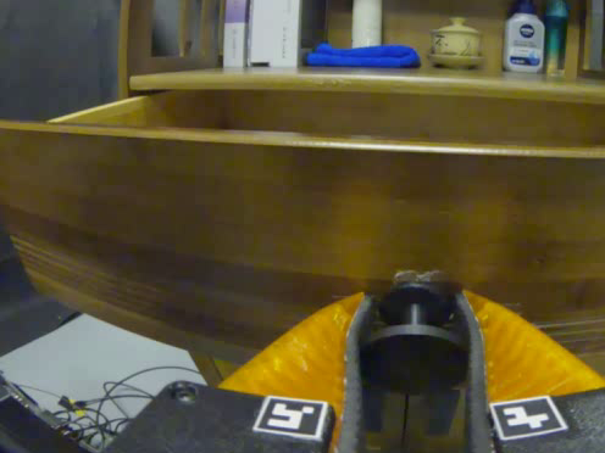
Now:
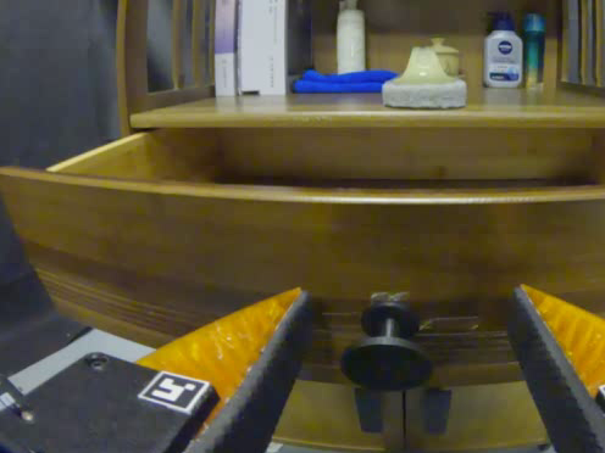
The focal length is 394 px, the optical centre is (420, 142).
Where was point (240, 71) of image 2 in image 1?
[251, 41]
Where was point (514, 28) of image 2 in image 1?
[536, 12]
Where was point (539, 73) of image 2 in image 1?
[560, 60]
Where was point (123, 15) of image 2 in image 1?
out of view
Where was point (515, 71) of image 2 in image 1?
[536, 55]
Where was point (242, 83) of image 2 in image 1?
[251, 54]
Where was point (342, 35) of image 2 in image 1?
[358, 11]
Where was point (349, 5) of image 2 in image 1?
out of view
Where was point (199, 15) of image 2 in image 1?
out of view
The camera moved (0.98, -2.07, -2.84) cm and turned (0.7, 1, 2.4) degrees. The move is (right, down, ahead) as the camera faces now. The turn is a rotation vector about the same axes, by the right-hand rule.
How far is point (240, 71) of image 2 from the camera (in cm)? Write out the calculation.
Match in image 1: (251, 41)
Lens distortion: too large to triangulate
Depth: about 47.4 cm
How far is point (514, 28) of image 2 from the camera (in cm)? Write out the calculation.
Match in image 1: (536, 12)
Lens distortion: too large to triangulate
Depth: about 62.7 cm
